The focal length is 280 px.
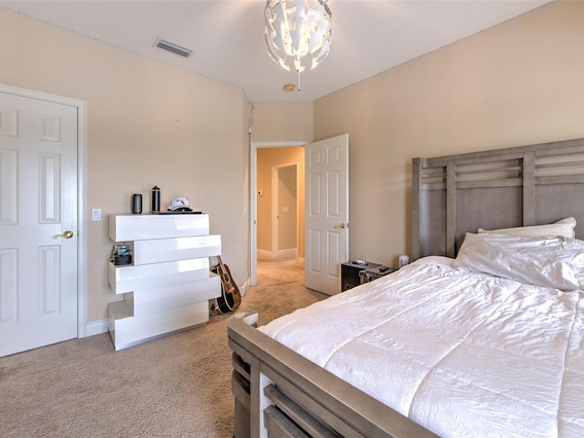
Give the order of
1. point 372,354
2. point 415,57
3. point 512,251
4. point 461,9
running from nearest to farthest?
point 372,354 → point 512,251 → point 461,9 → point 415,57

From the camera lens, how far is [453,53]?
8.66 feet

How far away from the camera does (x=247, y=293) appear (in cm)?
385

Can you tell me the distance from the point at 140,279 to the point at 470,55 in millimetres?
3488

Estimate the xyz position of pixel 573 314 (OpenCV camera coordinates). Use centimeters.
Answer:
(126, 43, 128)

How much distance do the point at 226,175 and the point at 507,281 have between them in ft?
9.58

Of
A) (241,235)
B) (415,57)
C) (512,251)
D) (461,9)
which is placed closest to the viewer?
(512,251)

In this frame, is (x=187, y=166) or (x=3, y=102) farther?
(x=187, y=166)

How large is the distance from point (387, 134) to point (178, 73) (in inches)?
94.4

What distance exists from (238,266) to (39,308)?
1.94 meters

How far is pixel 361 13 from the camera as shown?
2.22 m

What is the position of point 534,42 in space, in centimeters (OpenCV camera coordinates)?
(188, -137, 221)

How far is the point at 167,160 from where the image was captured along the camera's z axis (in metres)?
3.03

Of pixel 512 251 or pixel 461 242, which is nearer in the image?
pixel 512 251

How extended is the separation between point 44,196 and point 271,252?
14.9 feet

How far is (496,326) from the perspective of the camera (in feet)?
3.76

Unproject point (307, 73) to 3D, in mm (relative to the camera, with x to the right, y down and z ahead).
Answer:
(178, -1649, 3210)

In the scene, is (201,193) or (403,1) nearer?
(403,1)

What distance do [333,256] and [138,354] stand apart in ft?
7.56

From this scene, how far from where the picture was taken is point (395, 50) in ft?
9.08

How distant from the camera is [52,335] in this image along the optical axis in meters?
2.40

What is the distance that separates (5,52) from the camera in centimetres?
219

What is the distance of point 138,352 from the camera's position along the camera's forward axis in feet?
7.45
